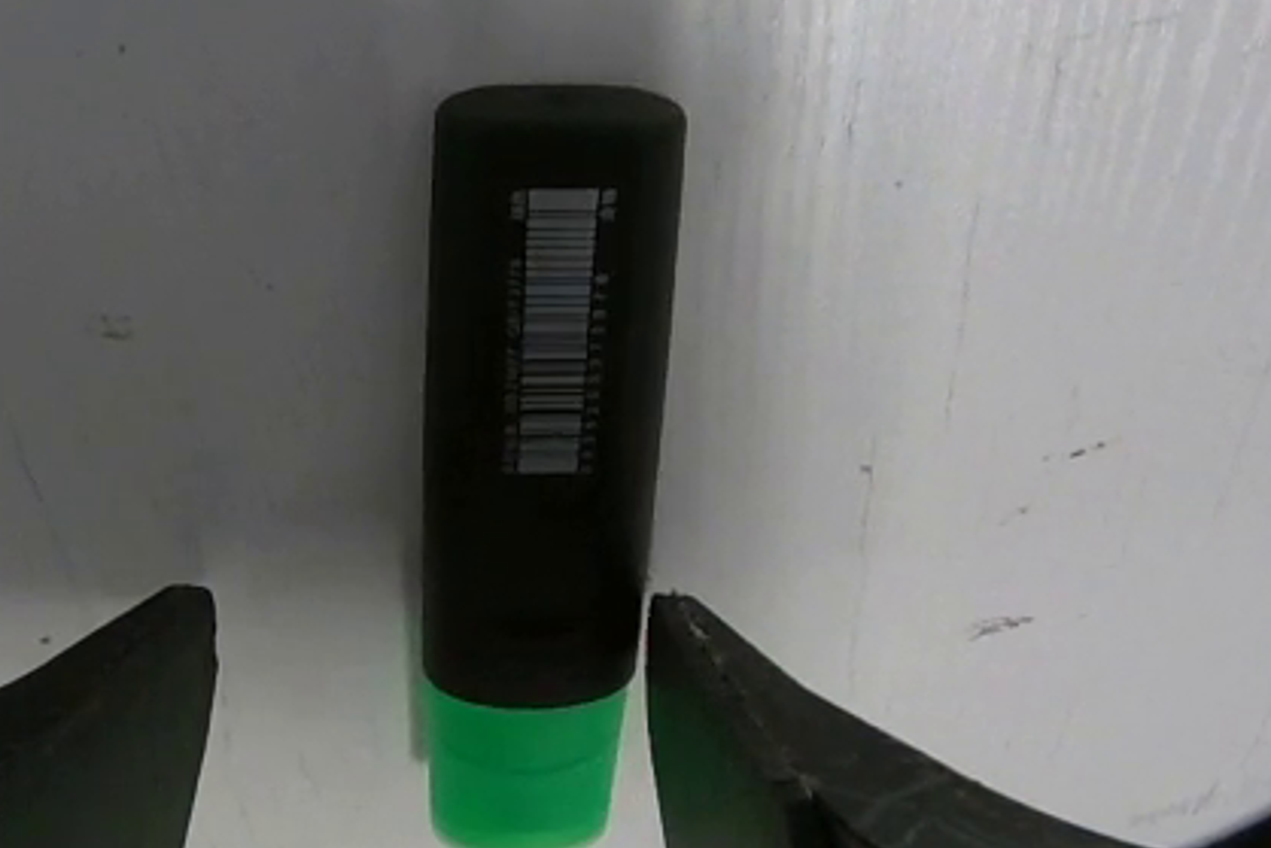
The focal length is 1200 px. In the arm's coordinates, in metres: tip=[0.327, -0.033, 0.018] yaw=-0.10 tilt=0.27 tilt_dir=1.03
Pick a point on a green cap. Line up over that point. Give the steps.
Green cap: at (521, 776)
Going straight down, the gripper lands at: (423, 616)
Error right in the picture ≈ 0.012 m
Error up in the picture ≈ -0.021 m
Picture right, in the arm's axes = (cos(yaw), sin(yaw)) = (cos(-0.10), sin(-0.10)) = (0.995, -0.100)
Picture up, in the arm's axes = (-sin(yaw), cos(yaw)) = (0.100, 0.995)
Move = error right · picture right + error up · picture up = 0.012 · (0.995, -0.100) + (-0.021) · (0.100, 0.995) = (0.010, -0.022) m
Target = tip + move = (0.327, -0.033) + (0.010, -0.022) = (0.337, -0.055) m
Distance to move = √(0.010² + (-0.022)²) = 0.024 m
Lined up already (within 0.02 m)? 0.024 ≥ 0.02, so no
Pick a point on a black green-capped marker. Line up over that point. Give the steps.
Black green-capped marker: at (554, 211)
Going straight down, the gripper lands at: (423, 616)
Error right in the picture ≈ 0.014 m
Error up in the picture ≈ 0.056 m
Picture right, in the arm's axes = (cos(yaw), sin(yaw)) = (cos(-0.10), sin(-0.10)) = (0.995, -0.100)
Picture up, in the arm's axes = (-sin(yaw), cos(yaw)) = (0.100, 0.995)
Move = error right · picture right + error up · picture up = 0.014 · (0.995, -0.100) + 0.056 · (0.100, 0.995) = (0.020, 0.054) m
Target = tip + move = (0.327, -0.033) + (0.020, 0.054) = (0.347, 0.021) m
Distance to move = √(0.020² + 0.054²) = 0.058 m
Lined up already (within 0.02 m)? 0.058 ≥ 0.02, so no
